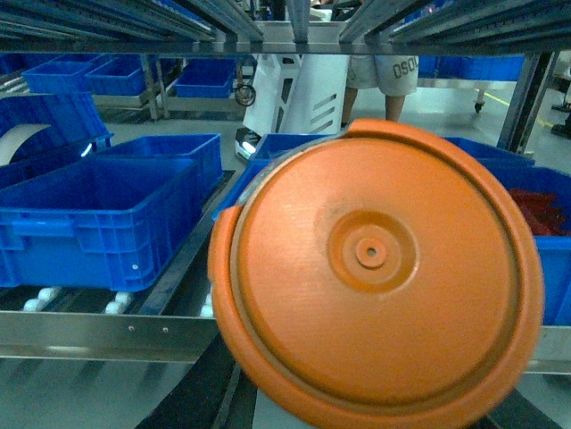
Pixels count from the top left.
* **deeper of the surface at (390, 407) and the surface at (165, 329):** The surface at (165, 329)
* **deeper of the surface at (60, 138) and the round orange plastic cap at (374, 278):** The surface at (60, 138)
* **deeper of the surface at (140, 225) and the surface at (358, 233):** The surface at (140, 225)
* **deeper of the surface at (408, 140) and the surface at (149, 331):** The surface at (149, 331)
